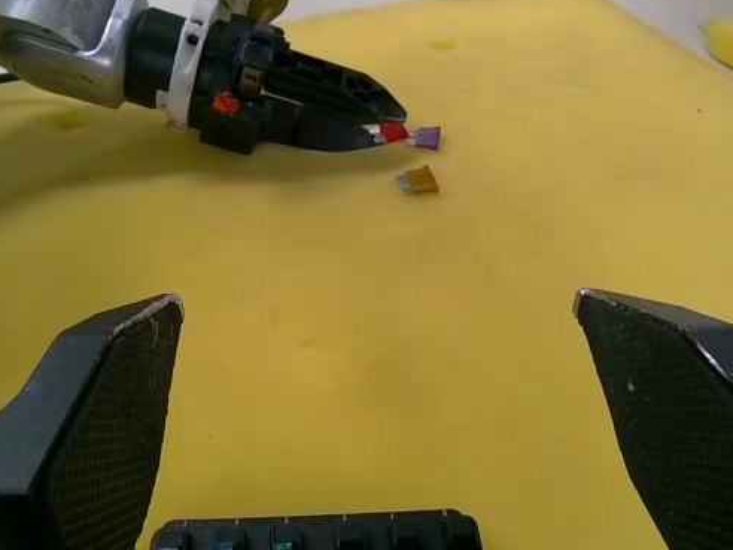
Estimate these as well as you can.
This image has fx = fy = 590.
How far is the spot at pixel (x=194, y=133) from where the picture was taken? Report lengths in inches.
13.1 inches.
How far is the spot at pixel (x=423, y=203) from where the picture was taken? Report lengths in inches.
12.0 inches.
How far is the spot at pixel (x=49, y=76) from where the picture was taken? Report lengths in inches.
11.2 inches.
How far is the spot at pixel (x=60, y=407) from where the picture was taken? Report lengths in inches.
2.5 inches.
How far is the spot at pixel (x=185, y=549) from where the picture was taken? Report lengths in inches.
6.2 inches.
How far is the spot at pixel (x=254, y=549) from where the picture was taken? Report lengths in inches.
6.3 inches.
